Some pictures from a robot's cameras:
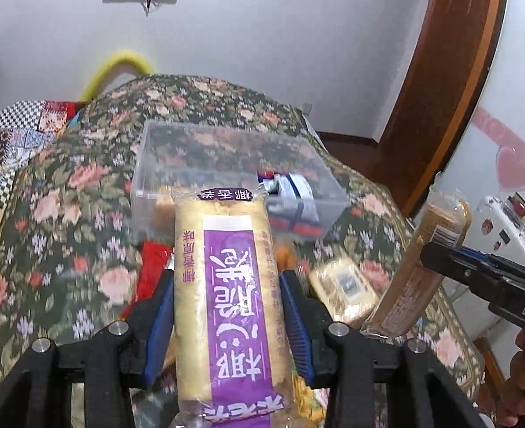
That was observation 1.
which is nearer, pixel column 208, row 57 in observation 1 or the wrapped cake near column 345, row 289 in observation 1 the wrapped cake near column 345, row 289 in observation 1
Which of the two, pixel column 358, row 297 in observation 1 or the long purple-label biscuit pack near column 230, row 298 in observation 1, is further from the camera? pixel column 358, row 297 in observation 1
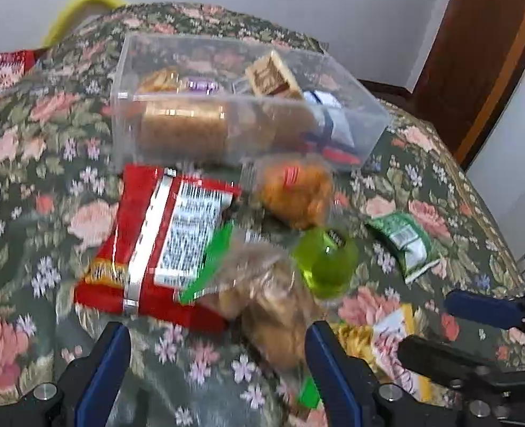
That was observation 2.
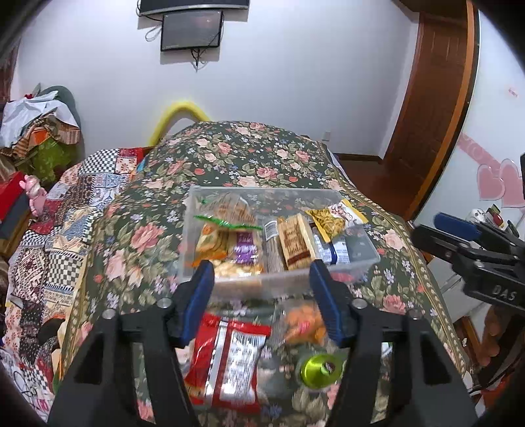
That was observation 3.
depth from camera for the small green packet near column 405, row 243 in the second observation 261 millimeters
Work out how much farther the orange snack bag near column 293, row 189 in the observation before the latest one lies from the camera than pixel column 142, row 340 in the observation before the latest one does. 75 millimeters
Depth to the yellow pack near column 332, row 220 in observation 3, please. 285 millimeters
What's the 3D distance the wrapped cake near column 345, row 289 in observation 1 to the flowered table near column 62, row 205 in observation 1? 356 millimeters
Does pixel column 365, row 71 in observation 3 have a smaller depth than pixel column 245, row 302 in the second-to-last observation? no
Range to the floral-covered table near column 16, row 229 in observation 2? 196 millimeters
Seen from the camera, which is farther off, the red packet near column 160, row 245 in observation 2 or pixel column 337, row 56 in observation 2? pixel column 337, row 56 in observation 2
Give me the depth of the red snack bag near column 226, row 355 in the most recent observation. 172 millimeters
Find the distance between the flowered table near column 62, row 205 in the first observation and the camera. 285 millimeters
